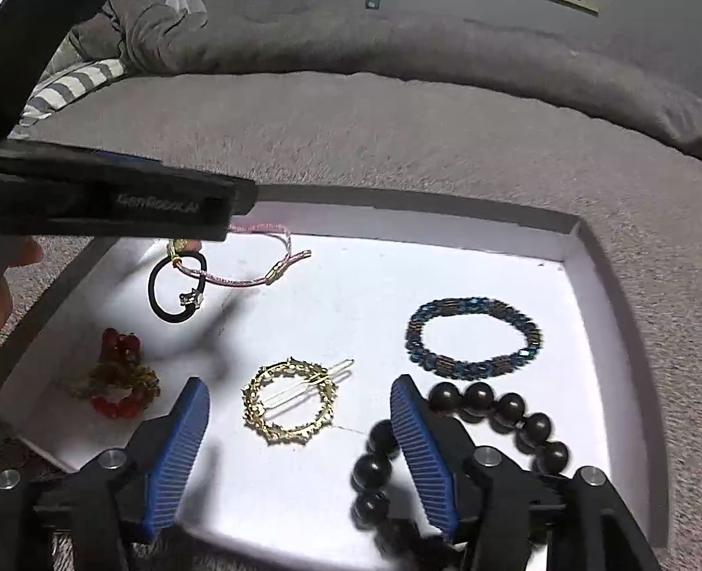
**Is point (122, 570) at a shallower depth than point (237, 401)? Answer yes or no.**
yes

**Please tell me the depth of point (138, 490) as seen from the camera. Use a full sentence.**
From the viewpoint of this photo, point (138, 490) is 6.1 cm away.

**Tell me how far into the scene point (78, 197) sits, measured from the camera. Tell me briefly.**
The picture puts point (78, 197) at a depth of 6.9 cm.

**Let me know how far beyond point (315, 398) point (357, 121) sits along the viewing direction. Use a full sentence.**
Point (357, 121) sits deeper in the scene than point (315, 398), by 26.1 cm.

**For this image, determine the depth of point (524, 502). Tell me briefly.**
Along the camera's viewing axis, point (524, 502) is 6.3 cm out.

